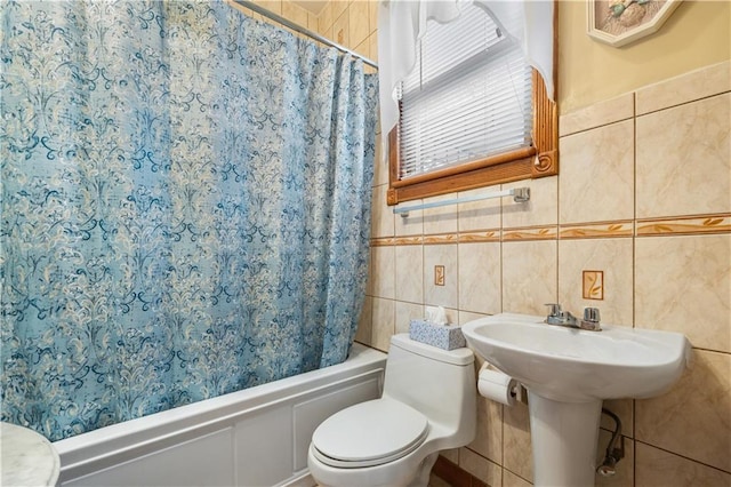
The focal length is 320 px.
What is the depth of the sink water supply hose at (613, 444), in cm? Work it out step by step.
Opposite edges: (612, 411), (607, 477)
Physical size ~ 19.4 cm
Size in pixels = sqrt((612 - 607)**2 + (477 - 411)**2) = 66 px
Distance = focal length * physical size / size in pixels = 320 * 19.4 / 66 = 94.1 cm
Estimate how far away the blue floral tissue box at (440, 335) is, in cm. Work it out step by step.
Opposite edges: (408, 330), (465, 341)
Physical size ~ 24.3 cm
Size in pixels = sqrt((465 - 408)**2 + (341 - 330)**2) = 58 px
Distance = focal length * physical size / size in pixels = 320 * 24.3 / 58 = 134.1 cm
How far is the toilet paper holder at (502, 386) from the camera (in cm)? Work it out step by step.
Opposite edges: (478, 373), (527, 404)
Physical size ~ 19.7 cm
Size in pixels = sqrt((527 - 478)**2 + (404 - 373)**2) = 58 px
Distance = focal length * physical size / size in pixels = 320 * 19.7 / 58 = 108.7 cm
